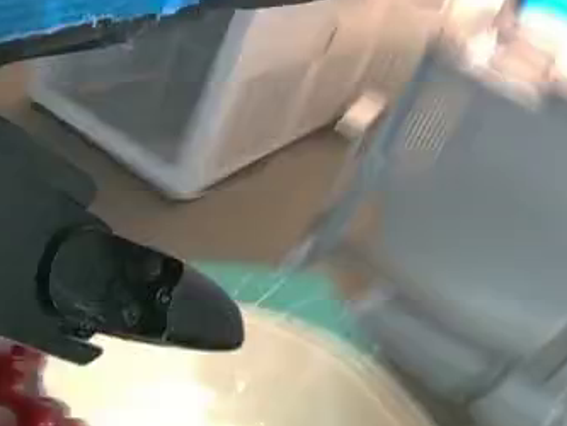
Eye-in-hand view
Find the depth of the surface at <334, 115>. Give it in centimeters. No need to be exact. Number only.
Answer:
281
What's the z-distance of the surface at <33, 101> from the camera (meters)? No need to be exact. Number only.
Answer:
2.15
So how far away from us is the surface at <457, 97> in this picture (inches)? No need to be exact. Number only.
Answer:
39
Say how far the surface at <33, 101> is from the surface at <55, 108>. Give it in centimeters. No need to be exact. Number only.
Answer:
9
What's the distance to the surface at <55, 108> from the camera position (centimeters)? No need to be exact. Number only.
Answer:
214
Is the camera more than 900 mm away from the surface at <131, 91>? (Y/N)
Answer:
Y.
